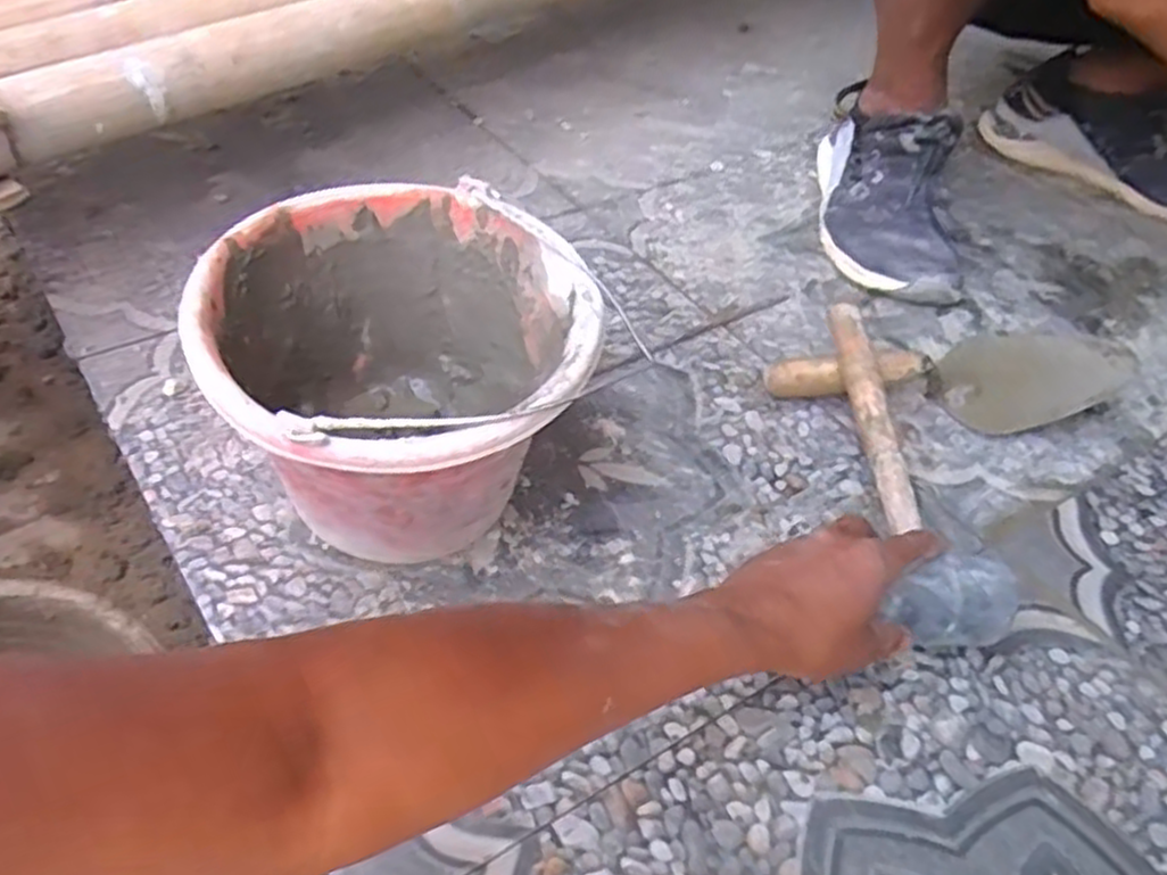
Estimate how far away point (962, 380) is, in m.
0.659
